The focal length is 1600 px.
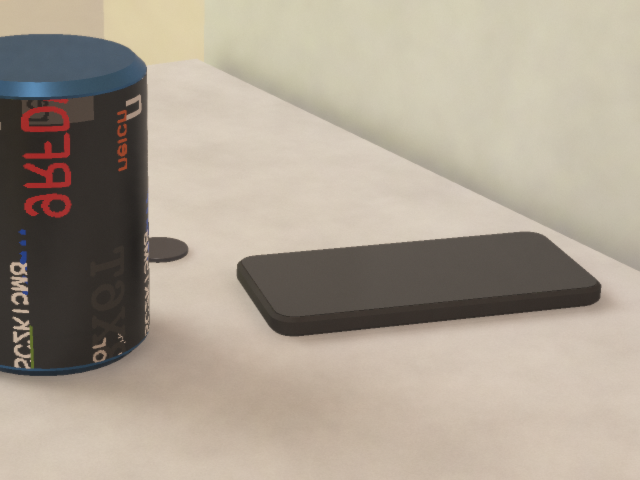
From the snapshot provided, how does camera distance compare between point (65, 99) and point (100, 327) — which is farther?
point (100, 327)

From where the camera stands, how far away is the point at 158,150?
82.4 cm

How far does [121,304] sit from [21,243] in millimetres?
46

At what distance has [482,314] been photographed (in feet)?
2.093

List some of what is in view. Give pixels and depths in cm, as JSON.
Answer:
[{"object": "coin", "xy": [166, 249], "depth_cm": 69.2}]

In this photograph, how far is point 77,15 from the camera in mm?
4910

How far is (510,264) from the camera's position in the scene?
2.201 ft

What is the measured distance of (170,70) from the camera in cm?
96.6

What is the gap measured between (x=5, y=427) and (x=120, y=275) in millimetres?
70

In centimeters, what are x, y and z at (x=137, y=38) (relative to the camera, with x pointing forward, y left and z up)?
(218.0, 24.8, 27.4)

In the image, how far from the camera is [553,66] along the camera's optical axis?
0.731 meters

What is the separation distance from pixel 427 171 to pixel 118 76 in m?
0.280

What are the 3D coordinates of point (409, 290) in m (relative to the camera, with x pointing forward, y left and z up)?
(0.642, -0.036, -0.020)

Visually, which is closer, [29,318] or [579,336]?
[29,318]

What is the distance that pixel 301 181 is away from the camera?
2.577 feet

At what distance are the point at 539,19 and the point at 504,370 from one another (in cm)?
20.6

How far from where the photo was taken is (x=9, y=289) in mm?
564

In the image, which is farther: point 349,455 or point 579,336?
point 579,336
